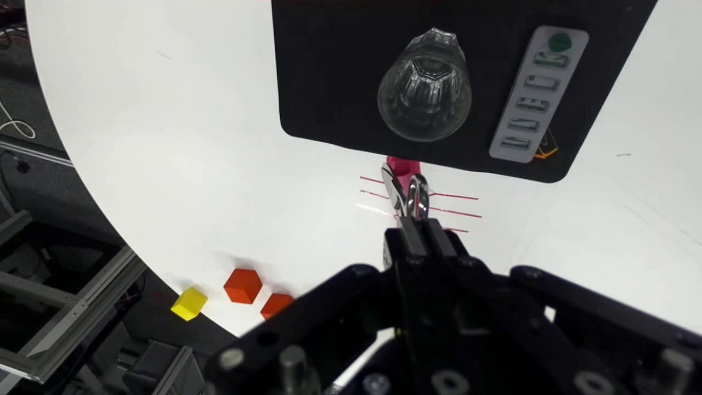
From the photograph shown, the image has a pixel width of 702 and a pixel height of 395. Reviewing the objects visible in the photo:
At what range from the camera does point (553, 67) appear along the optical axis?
0.380 m

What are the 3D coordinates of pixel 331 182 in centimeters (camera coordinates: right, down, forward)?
(-2.1, -2.2, 56.0)

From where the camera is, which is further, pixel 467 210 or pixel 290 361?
pixel 467 210

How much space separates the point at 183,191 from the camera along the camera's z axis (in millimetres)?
664

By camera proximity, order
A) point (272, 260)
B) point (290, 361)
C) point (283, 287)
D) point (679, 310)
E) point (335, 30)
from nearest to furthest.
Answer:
point (290, 361) < point (335, 30) < point (679, 310) < point (272, 260) < point (283, 287)

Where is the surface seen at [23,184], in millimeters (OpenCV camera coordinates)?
(-1718, -66, 2009)

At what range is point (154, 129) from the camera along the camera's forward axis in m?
0.591

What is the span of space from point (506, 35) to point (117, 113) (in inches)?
22.22

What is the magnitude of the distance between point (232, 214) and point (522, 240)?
1.548ft

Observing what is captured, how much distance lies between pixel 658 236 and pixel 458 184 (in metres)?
0.253

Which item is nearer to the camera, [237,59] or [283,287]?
[237,59]

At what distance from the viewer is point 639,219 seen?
46.4 centimetres

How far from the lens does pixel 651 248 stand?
1.589 ft

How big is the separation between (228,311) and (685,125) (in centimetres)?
87.8

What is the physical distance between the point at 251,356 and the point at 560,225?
51.6 centimetres

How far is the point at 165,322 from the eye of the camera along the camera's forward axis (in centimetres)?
266.6

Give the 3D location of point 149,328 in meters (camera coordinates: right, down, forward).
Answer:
(-1.456, 0.981, 2.793)

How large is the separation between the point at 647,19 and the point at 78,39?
67.5 cm

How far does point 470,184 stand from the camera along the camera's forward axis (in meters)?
0.498

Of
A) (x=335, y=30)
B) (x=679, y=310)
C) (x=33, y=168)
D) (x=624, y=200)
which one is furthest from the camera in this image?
(x=33, y=168)

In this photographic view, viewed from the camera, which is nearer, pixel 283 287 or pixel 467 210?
pixel 467 210

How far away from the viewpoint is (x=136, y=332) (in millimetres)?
2886

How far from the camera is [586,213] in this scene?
1.569ft
